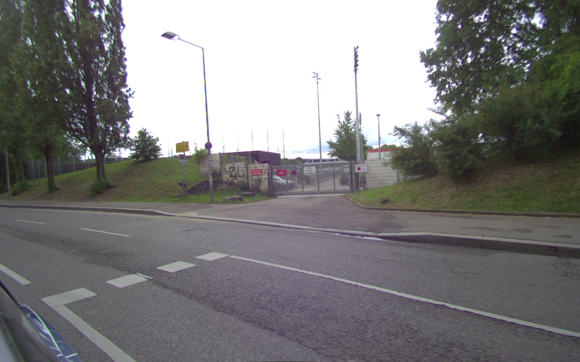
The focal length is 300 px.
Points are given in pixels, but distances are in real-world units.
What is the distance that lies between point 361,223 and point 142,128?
28694 mm

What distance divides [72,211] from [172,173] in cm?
955

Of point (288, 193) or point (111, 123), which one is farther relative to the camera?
point (111, 123)

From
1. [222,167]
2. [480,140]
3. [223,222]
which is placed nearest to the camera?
[223,222]

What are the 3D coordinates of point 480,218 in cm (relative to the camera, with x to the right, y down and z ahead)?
(500, 97, 773)

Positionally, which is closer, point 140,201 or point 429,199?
point 429,199

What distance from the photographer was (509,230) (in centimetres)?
617

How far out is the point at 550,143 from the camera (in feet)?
35.2

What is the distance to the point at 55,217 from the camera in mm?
13006

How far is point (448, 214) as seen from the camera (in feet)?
28.2

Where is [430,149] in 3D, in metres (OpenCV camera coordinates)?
(6.17, -1.27, 12.78)

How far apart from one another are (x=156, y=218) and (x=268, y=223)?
483 centimetres

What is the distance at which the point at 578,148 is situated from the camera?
31.7ft

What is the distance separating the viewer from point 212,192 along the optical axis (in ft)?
68.0

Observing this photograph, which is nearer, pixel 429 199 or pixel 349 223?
pixel 349 223

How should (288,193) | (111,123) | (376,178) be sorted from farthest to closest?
(111,123) > (288,193) > (376,178)

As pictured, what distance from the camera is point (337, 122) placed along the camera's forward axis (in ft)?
231

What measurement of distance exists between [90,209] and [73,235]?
9.60m

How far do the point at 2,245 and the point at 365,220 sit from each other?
9.12 m

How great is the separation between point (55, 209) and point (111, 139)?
9.18m

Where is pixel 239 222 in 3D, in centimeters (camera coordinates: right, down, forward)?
(-151, 134, 976)

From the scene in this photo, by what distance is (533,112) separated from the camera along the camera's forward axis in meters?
9.25

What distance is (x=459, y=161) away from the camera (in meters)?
10.2
